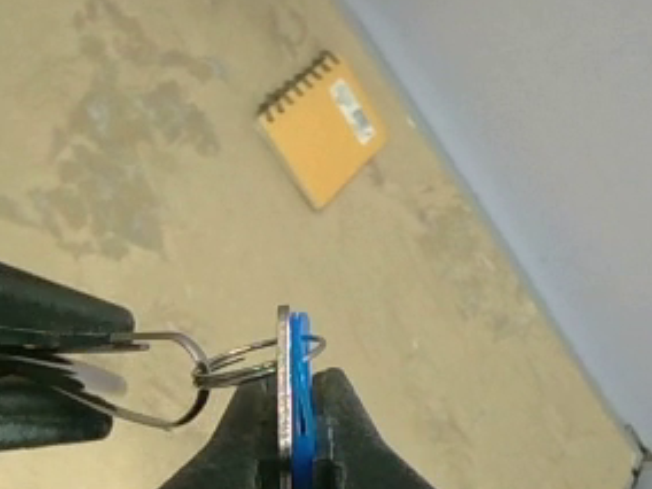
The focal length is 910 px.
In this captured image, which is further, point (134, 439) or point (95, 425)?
point (134, 439)

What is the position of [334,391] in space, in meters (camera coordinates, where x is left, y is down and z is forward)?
(-0.001, 0.021, 0.129)

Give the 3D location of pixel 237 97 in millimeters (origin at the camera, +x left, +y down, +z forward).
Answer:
(62, -102, 636)

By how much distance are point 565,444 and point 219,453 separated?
757 mm

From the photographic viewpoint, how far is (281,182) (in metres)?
0.646

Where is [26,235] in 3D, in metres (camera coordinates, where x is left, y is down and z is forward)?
(0.171, -0.005, 0.511)

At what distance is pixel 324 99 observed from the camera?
677mm

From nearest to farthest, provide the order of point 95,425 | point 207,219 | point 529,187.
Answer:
point 95,425, point 207,219, point 529,187

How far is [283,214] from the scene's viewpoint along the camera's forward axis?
25.26 inches

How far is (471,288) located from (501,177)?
4.09 inches

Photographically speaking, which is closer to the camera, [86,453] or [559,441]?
[86,453]

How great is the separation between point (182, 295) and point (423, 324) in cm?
22.2

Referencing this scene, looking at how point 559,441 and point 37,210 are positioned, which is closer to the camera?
point 37,210

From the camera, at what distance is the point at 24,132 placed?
52.3cm

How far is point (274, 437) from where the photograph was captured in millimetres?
108

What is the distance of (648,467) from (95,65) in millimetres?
675

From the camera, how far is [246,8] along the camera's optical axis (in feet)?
2.162

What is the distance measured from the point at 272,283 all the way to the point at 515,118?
266mm

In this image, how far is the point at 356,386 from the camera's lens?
0.654m

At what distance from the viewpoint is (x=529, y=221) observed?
2.651 ft

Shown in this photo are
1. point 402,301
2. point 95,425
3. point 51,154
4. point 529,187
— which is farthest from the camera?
point 529,187

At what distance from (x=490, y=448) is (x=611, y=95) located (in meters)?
0.296

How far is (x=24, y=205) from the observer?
514 millimetres
